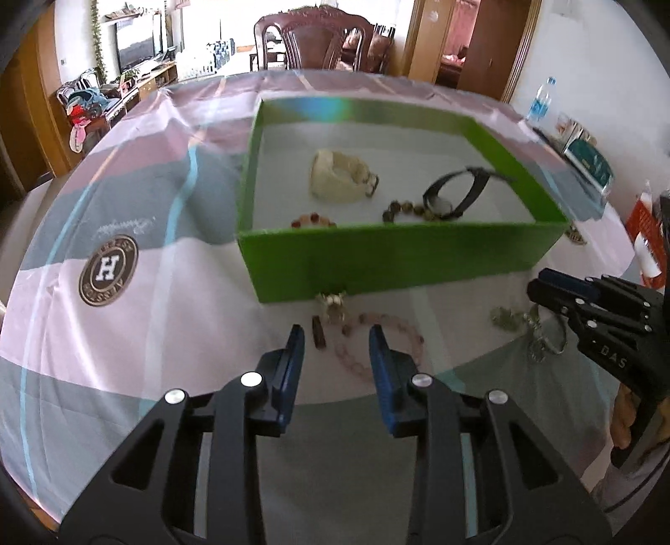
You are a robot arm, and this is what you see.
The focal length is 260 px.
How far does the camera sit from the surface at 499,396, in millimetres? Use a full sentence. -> The surface at 499,396 appears at a camera distance of 62 millimetres.
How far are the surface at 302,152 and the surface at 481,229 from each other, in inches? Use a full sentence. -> Measured point to point, the surface at 302,152 and the surface at 481,229 are 8.8 inches apart.
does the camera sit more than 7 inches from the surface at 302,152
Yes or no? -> yes
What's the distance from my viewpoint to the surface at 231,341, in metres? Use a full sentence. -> From the lens, the surface at 231,341 is about 0.158 metres away.
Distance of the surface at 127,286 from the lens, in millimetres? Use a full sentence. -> The surface at 127,286 appears at a camera distance of 169 millimetres.
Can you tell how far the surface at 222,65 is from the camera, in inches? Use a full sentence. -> The estimated depth of the surface at 222,65 from the camera is 124.6 inches.
